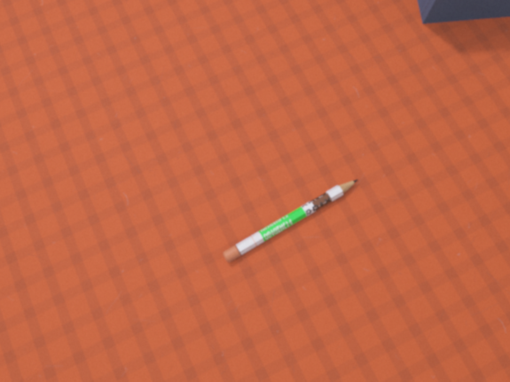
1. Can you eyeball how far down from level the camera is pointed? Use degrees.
75 degrees
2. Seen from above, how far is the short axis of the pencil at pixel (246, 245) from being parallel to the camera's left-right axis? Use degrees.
61 degrees
